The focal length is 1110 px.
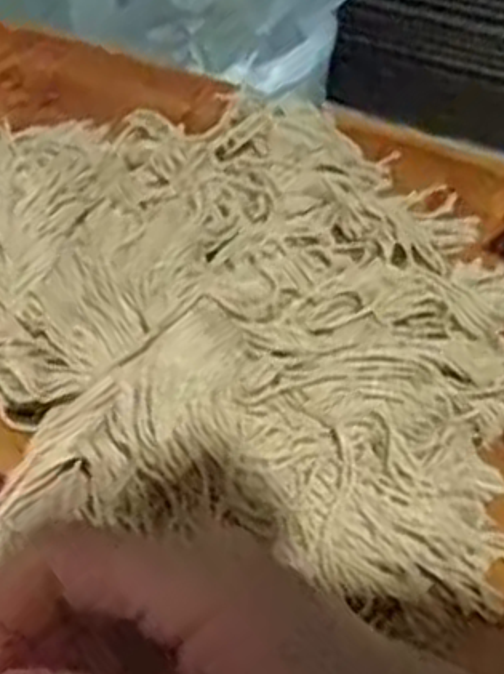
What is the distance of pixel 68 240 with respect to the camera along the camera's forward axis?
0.501 m

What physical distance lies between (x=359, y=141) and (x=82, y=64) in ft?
0.594

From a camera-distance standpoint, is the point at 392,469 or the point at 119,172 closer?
the point at 392,469

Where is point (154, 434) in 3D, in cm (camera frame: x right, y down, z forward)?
(-3.8, 3.8, 42.4)

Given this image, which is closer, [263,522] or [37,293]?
[263,522]

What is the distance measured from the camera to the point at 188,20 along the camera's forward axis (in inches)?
47.80

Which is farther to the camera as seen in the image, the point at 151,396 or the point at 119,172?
the point at 119,172

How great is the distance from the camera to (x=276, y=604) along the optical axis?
0.832ft

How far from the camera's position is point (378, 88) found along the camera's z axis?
5.577 feet

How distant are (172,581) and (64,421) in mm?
201

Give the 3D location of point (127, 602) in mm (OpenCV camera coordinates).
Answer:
(-29, 61, 253)

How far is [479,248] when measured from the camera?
1.776 ft

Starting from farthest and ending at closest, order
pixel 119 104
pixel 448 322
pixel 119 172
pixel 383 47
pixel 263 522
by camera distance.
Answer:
pixel 383 47, pixel 119 104, pixel 119 172, pixel 448 322, pixel 263 522

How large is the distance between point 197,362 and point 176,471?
4.3 cm

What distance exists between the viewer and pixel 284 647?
0.253m

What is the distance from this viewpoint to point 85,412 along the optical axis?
442 millimetres

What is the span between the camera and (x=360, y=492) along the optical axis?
0.406m

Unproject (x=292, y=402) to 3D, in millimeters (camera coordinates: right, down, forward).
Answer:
(15, 25, 422)

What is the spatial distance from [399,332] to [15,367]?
0.527 feet

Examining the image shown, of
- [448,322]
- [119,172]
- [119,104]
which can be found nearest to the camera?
[448,322]

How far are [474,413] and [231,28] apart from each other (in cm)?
83.8

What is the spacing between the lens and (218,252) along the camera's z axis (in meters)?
0.490

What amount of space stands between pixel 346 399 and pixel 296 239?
0.330 feet
